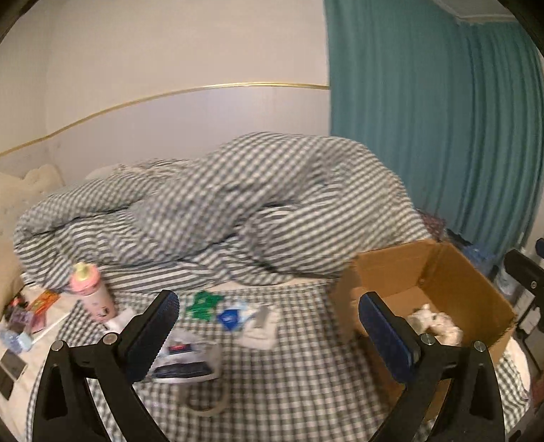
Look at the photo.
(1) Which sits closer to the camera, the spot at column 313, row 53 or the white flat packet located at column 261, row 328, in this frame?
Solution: white flat packet located at column 261, row 328
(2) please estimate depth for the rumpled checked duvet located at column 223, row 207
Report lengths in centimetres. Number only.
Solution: 44.1
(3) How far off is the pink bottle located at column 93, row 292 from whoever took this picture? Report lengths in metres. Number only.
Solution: 0.343
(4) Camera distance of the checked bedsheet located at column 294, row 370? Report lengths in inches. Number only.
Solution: 12.4
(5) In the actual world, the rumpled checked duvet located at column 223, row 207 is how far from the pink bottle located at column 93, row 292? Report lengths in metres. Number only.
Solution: 0.357
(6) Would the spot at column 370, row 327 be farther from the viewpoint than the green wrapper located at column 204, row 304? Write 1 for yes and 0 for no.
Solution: 0
